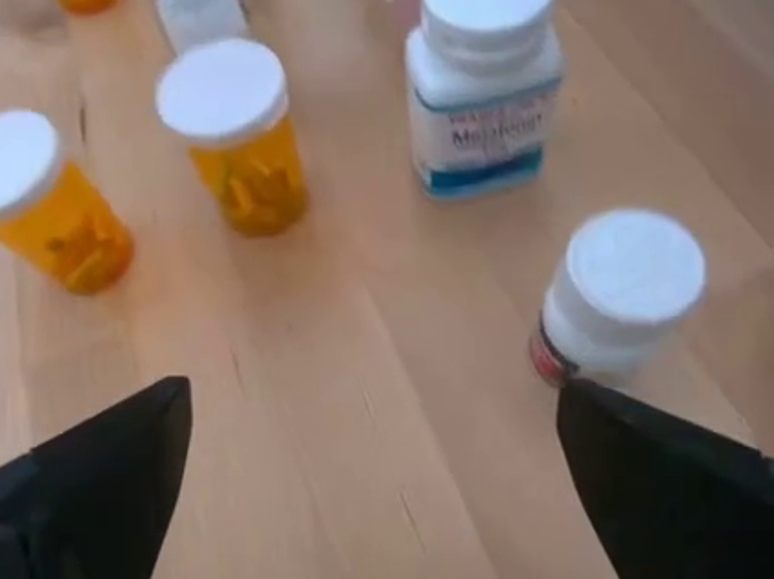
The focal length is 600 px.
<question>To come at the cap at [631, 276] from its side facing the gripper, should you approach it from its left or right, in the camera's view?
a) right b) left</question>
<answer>b) left</answer>
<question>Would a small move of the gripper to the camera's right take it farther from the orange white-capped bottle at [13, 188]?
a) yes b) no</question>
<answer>a) yes</answer>
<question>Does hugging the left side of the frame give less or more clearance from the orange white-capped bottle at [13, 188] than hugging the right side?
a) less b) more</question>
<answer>a) less</answer>
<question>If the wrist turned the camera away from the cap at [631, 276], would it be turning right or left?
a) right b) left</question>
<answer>b) left</answer>
